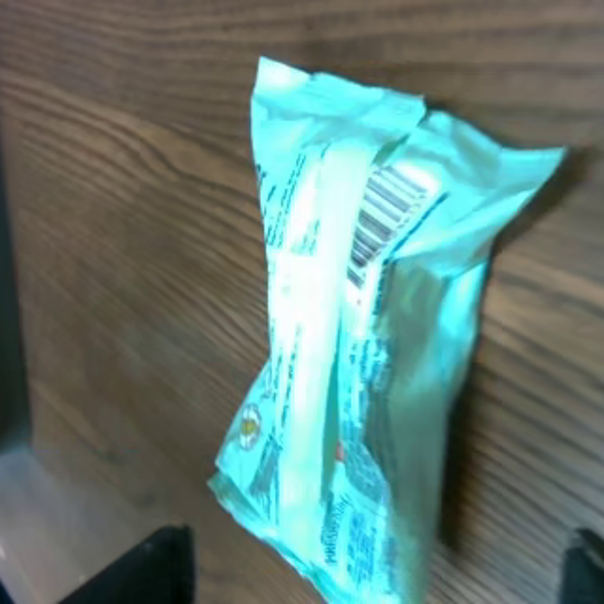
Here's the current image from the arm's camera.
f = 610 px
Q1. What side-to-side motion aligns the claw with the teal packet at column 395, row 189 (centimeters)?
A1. 0.4 cm right.

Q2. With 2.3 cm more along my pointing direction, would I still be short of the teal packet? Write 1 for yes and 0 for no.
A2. 1

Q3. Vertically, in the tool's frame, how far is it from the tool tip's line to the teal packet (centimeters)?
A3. 4.8 cm up.

